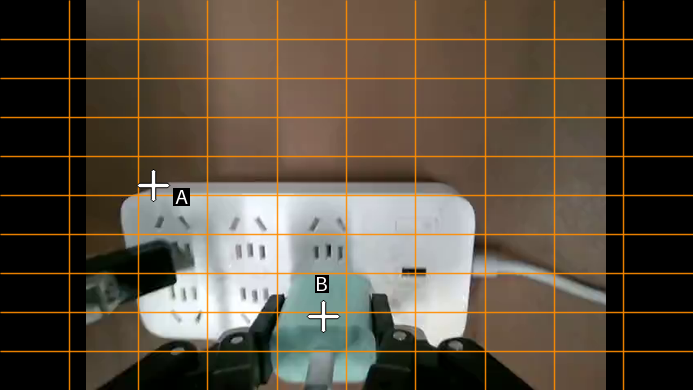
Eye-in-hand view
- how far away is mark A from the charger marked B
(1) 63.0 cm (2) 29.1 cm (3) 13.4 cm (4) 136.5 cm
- 3
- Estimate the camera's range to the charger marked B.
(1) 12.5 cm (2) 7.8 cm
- 1
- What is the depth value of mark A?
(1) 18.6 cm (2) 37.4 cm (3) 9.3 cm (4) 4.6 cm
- 1
